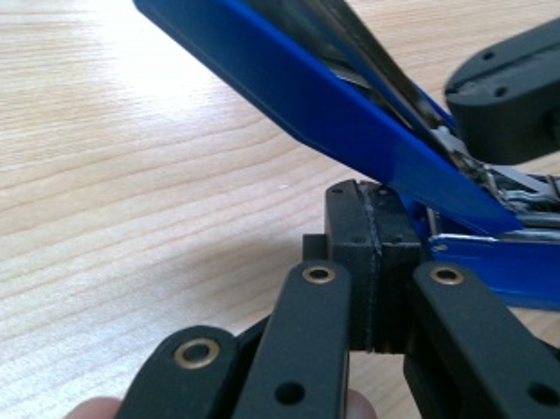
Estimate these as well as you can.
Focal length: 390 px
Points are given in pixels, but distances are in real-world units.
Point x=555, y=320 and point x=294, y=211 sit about 10 centimeters from each other.
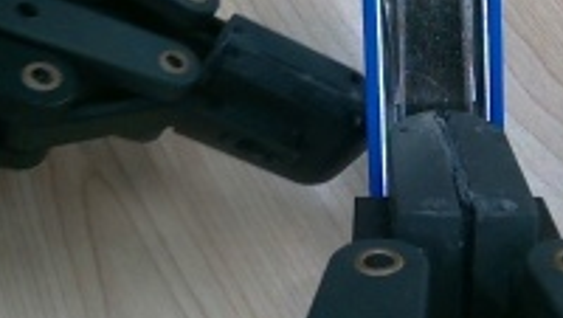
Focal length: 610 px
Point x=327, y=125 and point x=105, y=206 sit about 8 centimeters from each other.
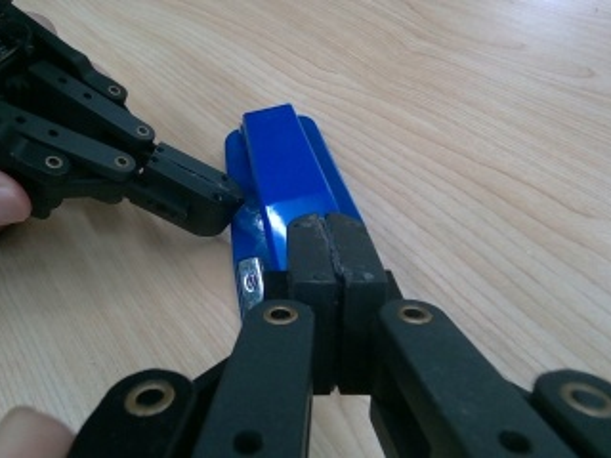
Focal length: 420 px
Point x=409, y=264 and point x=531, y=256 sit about 5 centimeters from each other.
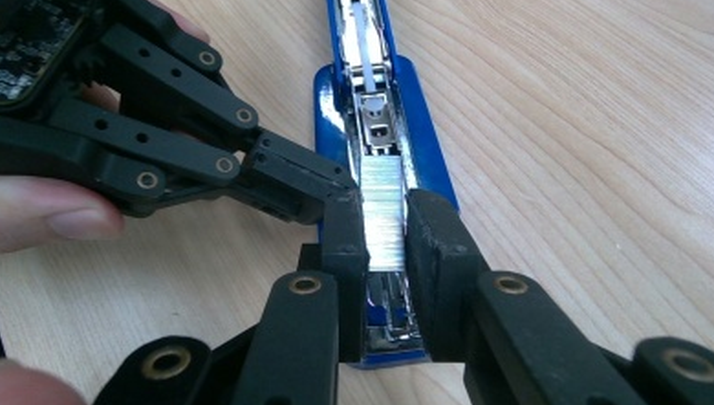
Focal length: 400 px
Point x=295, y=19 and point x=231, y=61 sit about 4 centimeters from each other.
